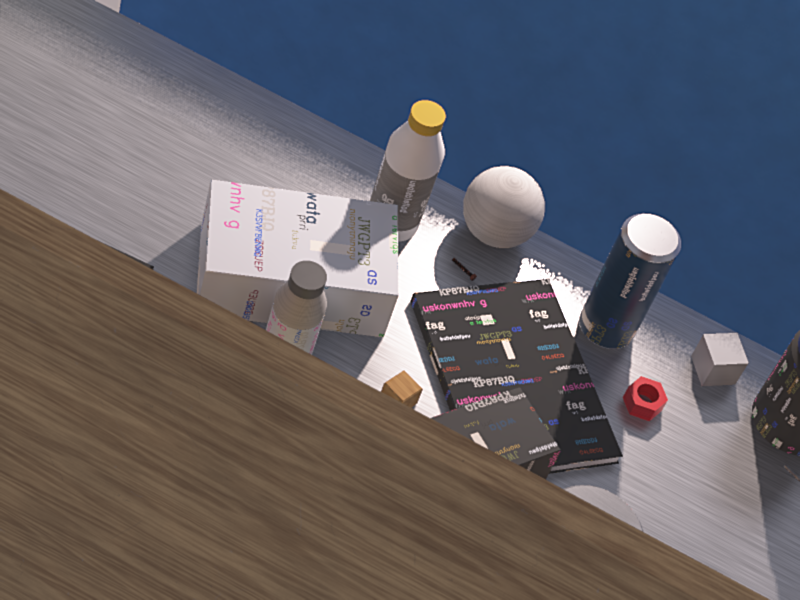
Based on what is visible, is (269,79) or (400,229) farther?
(269,79)

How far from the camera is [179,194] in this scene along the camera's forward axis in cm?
172.6

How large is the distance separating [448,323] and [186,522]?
2.118ft

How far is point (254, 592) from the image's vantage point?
109.0 centimetres

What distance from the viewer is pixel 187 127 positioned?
5.829 feet

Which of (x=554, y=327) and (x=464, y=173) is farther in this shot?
(x=464, y=173)

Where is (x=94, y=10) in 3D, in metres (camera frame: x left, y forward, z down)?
(0.292, 1.842, -0.277)

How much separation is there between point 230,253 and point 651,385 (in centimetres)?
38.7

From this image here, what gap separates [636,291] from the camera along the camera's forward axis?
1.656 meters

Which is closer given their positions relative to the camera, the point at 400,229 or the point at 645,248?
the point at 645,248

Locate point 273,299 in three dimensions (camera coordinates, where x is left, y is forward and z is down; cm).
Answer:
(10.7, 163.3, 0.0)

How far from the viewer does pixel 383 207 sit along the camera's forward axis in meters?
1.688

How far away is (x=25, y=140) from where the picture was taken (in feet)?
5.657

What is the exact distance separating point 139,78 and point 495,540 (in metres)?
0.952

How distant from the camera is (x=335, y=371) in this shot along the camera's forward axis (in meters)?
0.950

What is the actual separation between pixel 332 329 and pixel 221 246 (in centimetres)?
12.5

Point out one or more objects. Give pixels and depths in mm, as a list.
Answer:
- cube (403,389): 1618 mm
- can (629,280): 1648 mm

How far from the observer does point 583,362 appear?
169.4 centimetres
